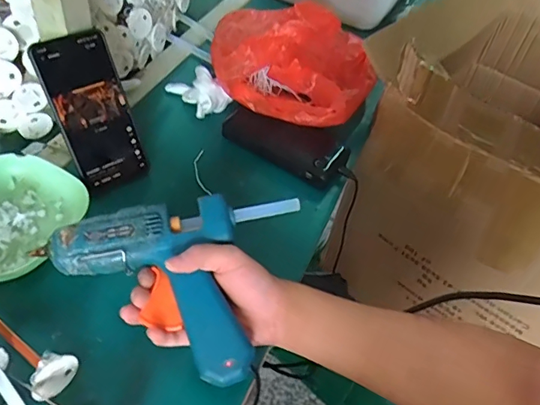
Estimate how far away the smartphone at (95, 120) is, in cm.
51.0
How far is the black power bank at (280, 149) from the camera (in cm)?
59.7
